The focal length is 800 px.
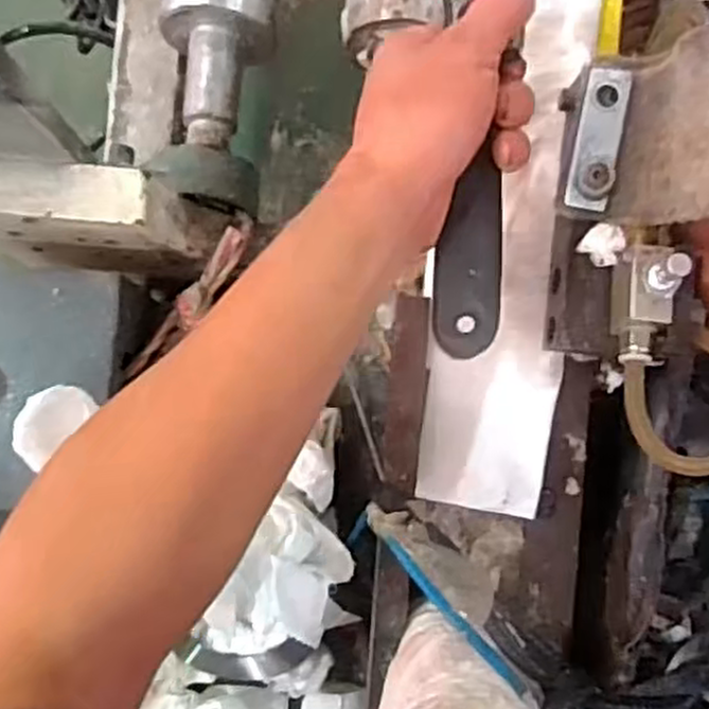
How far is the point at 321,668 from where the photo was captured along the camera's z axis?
483mm

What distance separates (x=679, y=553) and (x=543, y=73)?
1.260 ft

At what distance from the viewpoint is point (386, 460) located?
1.443 ft

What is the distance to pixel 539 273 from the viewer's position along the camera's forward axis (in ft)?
1.458

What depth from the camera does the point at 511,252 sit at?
1.483 feet

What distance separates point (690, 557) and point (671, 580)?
0.024m

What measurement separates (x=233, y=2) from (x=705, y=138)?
0.299m

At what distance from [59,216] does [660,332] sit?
312 mm

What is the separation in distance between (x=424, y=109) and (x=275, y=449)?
0.150 metres

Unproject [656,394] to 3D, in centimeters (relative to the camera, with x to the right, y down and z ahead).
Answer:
(16.0, 2.2, 42.1)

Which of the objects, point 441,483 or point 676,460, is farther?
point 441,483

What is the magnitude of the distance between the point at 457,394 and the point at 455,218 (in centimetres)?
11.4

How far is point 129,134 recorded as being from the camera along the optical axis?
0.559 metres

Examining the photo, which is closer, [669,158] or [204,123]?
[669,158]

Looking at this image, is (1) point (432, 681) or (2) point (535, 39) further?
(2) point (535, 39)

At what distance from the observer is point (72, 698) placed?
0.818 ft

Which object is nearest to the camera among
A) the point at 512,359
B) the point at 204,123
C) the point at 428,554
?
the point at 428,554

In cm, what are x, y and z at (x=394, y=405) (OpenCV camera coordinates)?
(2.3, 2.9, 44.1)

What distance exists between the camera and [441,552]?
0.396 m

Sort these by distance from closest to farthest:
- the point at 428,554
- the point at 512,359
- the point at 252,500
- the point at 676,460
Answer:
the point at 252,500 < the point at 676,460 < the point at 428,554 < the point at 512,359

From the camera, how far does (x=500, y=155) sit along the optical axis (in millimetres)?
363

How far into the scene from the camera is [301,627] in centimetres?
44.4

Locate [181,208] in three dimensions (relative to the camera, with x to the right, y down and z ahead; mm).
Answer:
(-100, -83, 477)
